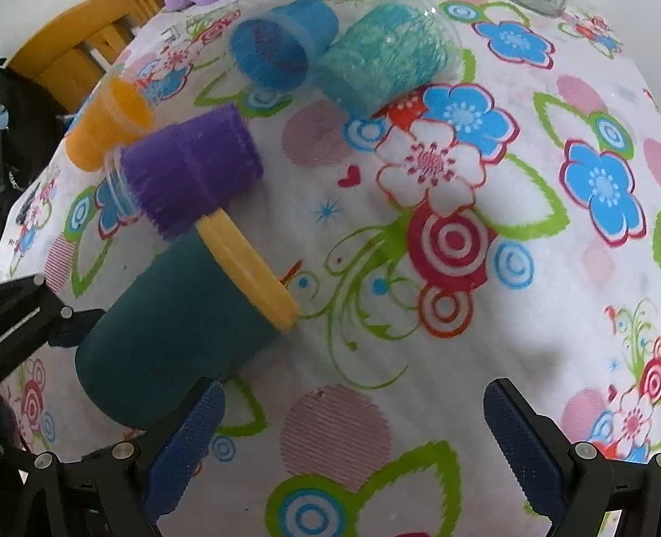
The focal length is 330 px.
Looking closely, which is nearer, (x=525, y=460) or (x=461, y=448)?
(x=525, y=460)

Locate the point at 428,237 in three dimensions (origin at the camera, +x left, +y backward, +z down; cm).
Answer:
(-5.4, -17.3, -1.8)

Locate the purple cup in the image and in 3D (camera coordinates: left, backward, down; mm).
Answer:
(193, 172), at (72, -155, -51)

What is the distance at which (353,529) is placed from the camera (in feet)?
0.43

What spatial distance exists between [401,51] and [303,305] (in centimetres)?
16.0

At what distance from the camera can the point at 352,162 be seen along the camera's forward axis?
0.646 ft

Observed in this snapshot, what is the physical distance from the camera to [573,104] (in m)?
0.19

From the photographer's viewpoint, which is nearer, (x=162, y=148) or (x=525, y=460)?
(x=525, y=460)

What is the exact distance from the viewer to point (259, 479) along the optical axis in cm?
14.9

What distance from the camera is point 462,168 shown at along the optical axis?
0.18 metres

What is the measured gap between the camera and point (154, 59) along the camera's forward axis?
307 mm

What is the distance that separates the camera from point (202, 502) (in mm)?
149

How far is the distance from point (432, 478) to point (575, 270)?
0.469 feet

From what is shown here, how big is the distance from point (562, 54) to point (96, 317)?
432 millimetres

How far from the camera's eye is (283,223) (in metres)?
0.19

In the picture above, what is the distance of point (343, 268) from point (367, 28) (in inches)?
5.87

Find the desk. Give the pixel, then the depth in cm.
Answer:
[541, 325], 14.7 cm

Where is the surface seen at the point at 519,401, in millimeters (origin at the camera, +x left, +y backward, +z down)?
(-59, -83, 41)

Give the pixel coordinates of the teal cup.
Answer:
(182,331)

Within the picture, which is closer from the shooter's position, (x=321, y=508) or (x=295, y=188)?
(x=321, y=508)
